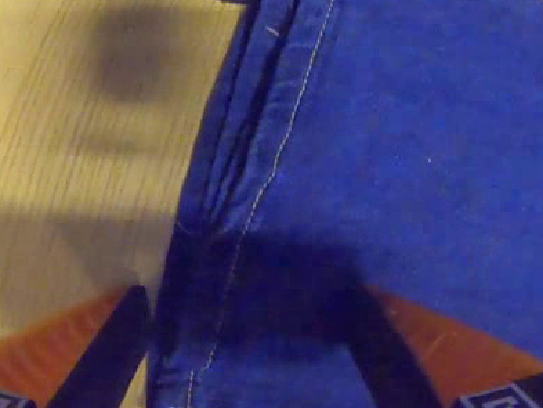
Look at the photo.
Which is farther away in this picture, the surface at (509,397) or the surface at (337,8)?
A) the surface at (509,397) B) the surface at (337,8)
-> B
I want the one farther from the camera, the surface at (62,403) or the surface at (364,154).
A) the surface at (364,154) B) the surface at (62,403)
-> A
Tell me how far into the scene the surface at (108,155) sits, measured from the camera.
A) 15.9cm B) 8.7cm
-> A
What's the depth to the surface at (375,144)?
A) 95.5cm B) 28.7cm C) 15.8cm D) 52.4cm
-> C
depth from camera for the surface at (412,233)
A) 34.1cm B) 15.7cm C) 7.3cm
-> B
